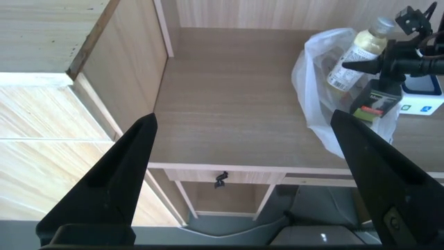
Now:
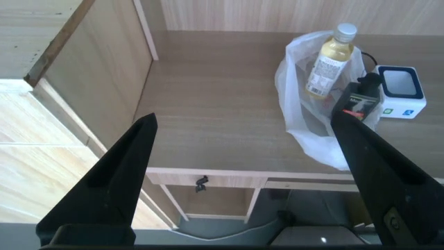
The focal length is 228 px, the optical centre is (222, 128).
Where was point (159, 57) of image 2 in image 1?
[175, 54]
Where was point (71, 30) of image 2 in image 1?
[103, 25]
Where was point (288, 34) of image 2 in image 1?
[301, 31]
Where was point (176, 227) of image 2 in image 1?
[185, 224]
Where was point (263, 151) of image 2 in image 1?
[283, 147]
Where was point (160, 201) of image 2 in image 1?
[173, 198]
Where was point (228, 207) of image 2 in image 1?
[237, 204]
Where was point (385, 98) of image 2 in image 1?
[404, 94]
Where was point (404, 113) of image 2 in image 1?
[422, 109]
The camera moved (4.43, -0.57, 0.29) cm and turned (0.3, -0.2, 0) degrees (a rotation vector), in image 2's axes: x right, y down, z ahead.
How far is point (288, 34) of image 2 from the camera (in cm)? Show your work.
Match in image 1: (301, 31)
Lens distortion: small
With the camera's turn undone = (301, 31) rotated by (-0.3, 0.2, 0) degrees = (302, 32)
Shift in x = 302 − 288 = 14 px
Pixels from centre = 302 − 222 = 80 px
Depth = (focal length × move right − pixels from centre × move ahead) / shift = (228 × 4.43 − 80 × 0.29) / 14 = (1010.04 − 23.2) / 14 = 986.84 / 14 = 70.5 cm
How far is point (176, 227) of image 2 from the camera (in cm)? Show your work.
Match in image 1: (185, 224)
Lens distortion: small
With the camera's turn undone = (185, 224) rotated by (-0.3, 0.2, 0) degrees = (186, 225)
Shift in x = 186 − 176 = 10 px
Pixels from centre = 186 − 222 = -36 px
Depth = (focal length × move right − pixels from centre × move ahead) / shift = (228 × 4.43 − (-36) × 0.29) / 10 = (1010.04 − (-10.44)) / 10 = 1020.48 / 10 = 102.0 cm
